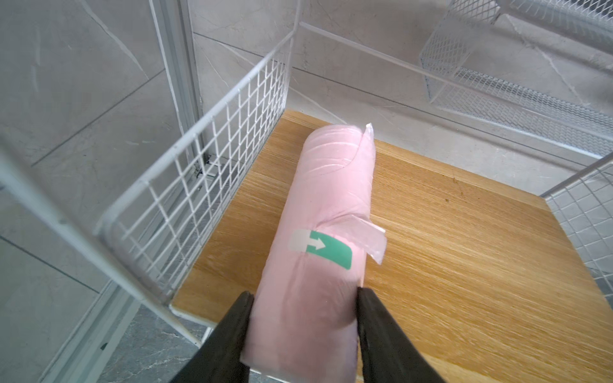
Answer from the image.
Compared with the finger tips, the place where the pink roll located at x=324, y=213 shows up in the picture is higher.
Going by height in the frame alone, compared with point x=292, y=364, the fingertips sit higher.
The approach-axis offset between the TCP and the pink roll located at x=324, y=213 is 22 millimeters.
